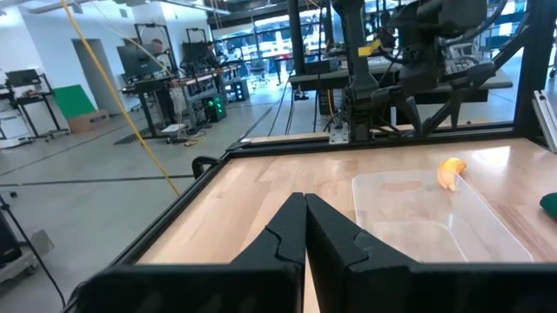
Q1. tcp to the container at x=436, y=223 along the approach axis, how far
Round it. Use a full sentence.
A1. Along the tool axis, the container at x=436, y=223 sits beyond the tool tip by 25 cm.

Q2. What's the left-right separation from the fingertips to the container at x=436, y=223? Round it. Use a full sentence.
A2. Centering the tool tip on the container at x=436, y=223 calls for a sideways translation of 21 cm right.

